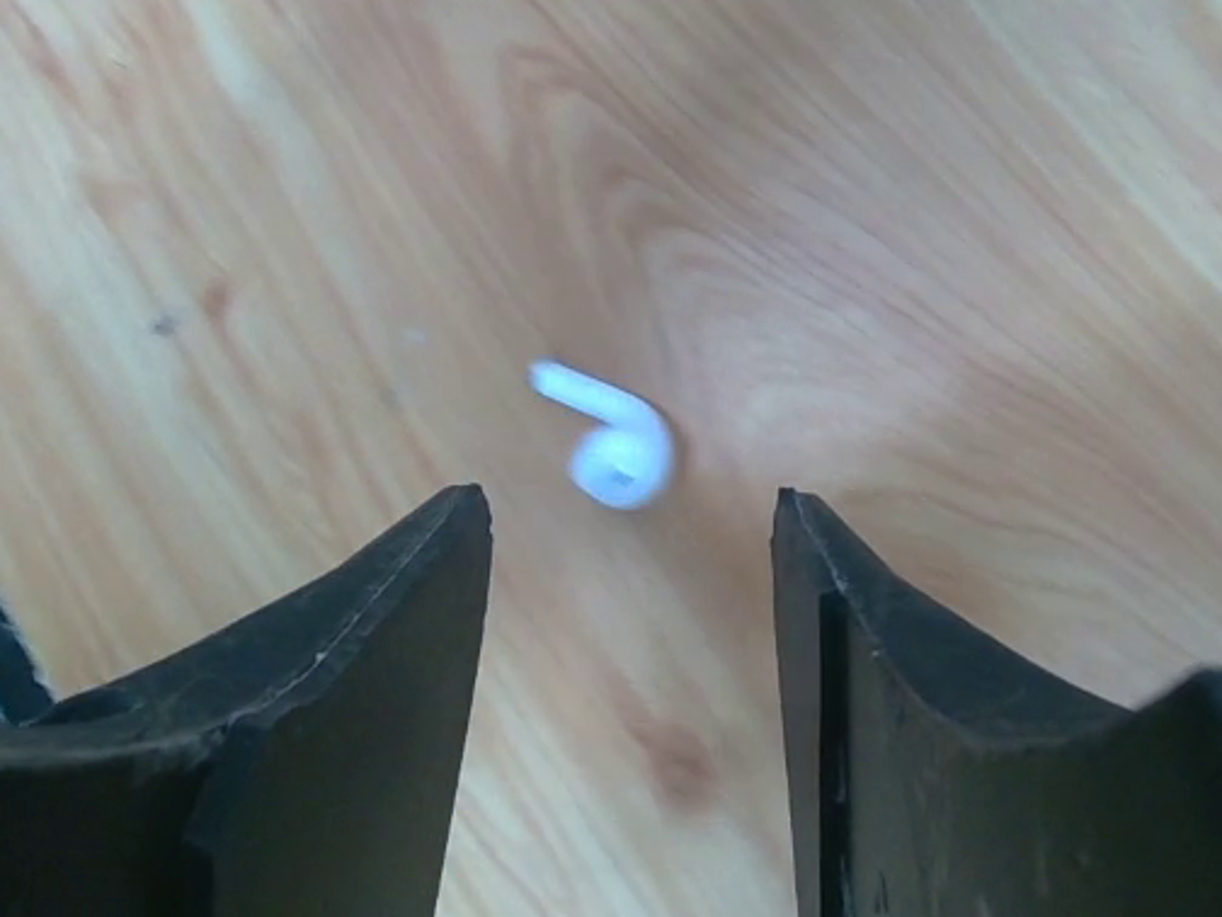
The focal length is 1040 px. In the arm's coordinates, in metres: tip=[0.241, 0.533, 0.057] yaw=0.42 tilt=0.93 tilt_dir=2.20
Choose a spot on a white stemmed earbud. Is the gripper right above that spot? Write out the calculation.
White stemmed earbud: at (621, 464)
Spot straight below the gripper: (686, 492)
Offset right in the picture ≈ -0.012 m
Offset up in the picture ≈ 0.004 m
Picture right, in the arm's axes = (cos(yaw), sin(yaw)) = (cos(0.42), sin(0.42)) = (0.913, 0.408)
Picture up, in the arm's axes = (-sin(yaw), cos(yaw)) = (-0.408, 0.913)
Move = offset right × picture right + offset up × picture up = -0.012 × (0.913, 0.408) + 0.004 × (-0.408, 0.913) = (-0.013, -0.001) m
Goal = tip + move = (0.241, 0.533) + (-0.013, -0.001) = (0.228, 0.532) m
Distance to move = √((-0.013)² + (-0.001)²) = 0.013 m
Lined up (within 0.02 m)? 0.013 < 0.02, so yes
